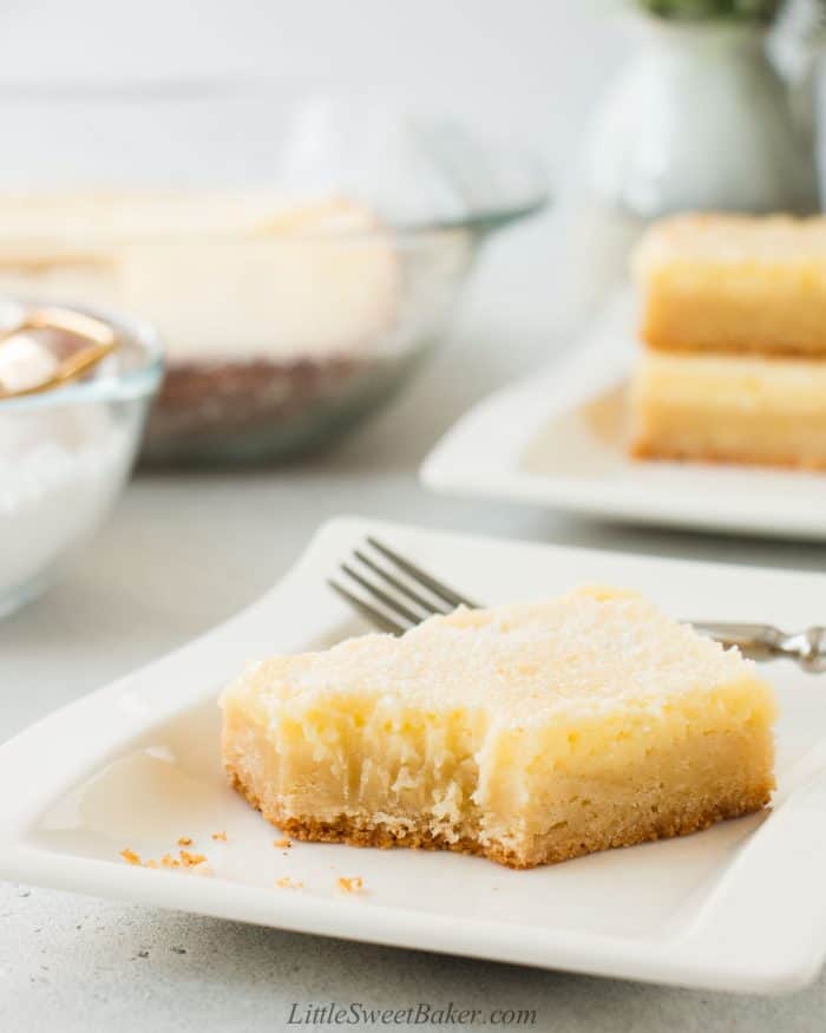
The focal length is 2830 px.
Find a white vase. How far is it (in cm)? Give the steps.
Position in the image: (701, 126)
Edge pixels: (602, 108), (812, 148)
Span in pixels = sqrt((812 - 602)^2 + (148 - 108)^2) = 214 px
Physical span: about 8.0 cm
Depth = focal length * physical span / span in pixels = 2830 * 8.0 / 214 = 105.8 cm
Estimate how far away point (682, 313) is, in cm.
92.0
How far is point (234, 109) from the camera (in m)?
1.125
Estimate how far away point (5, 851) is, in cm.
57.0
